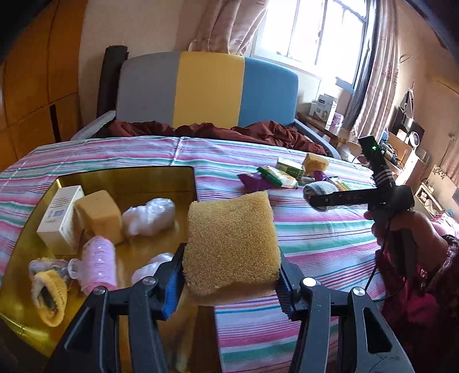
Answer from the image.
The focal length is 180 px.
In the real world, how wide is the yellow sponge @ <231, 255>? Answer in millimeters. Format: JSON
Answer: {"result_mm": 53}
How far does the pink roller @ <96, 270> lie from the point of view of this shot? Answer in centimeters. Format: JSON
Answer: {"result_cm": 13.2}
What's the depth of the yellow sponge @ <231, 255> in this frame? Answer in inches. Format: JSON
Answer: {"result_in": 3.6}
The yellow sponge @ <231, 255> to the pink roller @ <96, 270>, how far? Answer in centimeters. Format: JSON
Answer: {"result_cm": 14.8}
